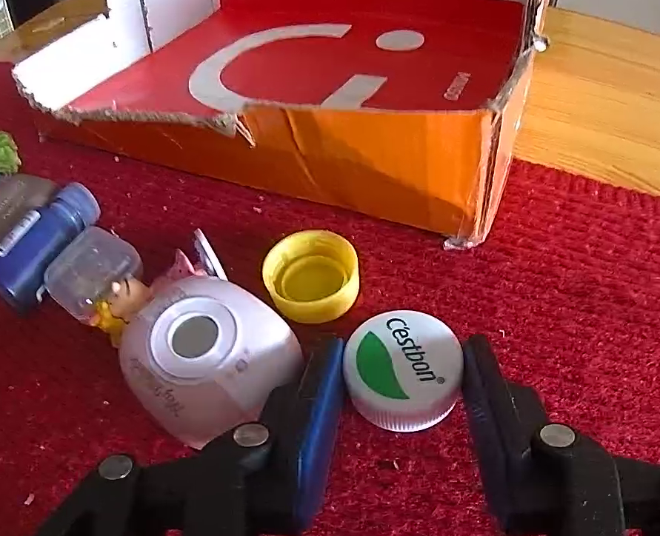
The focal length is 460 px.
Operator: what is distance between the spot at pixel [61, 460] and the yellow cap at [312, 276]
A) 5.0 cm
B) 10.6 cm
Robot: B
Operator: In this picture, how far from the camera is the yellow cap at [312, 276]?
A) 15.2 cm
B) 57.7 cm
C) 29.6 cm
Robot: A
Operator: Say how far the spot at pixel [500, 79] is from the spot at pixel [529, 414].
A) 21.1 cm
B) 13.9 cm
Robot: A
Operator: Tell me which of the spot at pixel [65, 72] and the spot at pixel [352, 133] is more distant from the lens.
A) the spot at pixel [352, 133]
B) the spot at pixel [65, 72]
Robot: B
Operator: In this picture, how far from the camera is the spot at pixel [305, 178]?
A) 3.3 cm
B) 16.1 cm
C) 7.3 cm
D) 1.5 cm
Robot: B
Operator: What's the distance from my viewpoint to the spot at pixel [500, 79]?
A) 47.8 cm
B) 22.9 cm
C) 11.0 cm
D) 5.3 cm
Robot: B
